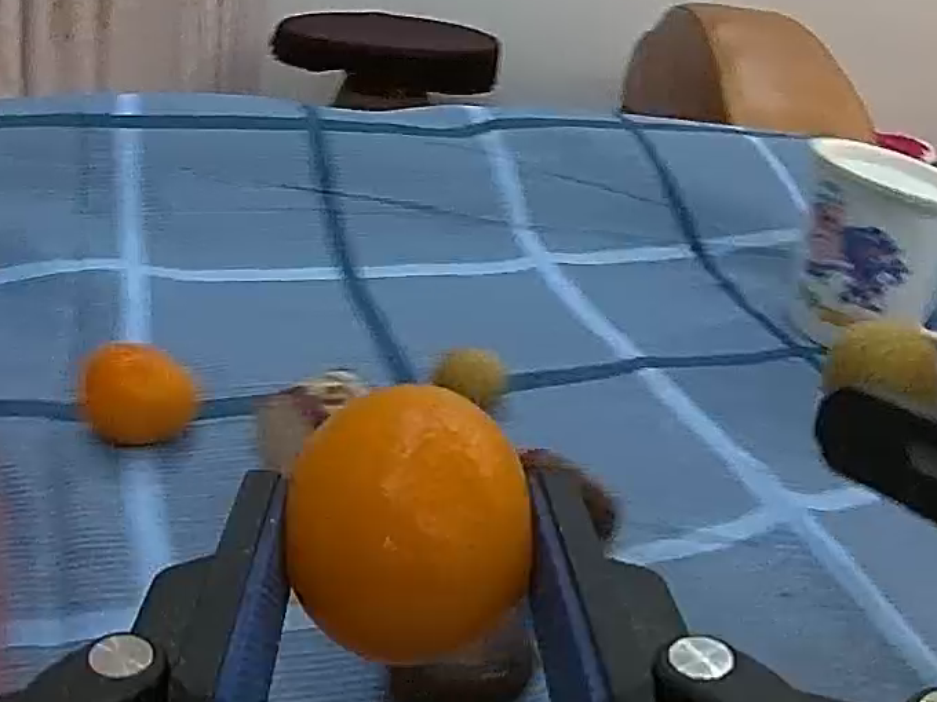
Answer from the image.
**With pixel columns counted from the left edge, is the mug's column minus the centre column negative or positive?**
Positive.

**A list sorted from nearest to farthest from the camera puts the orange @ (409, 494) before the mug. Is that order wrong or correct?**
Correct.

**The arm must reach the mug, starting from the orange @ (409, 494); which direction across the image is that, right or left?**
Right.

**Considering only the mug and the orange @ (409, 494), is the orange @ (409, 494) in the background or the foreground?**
The foreground.

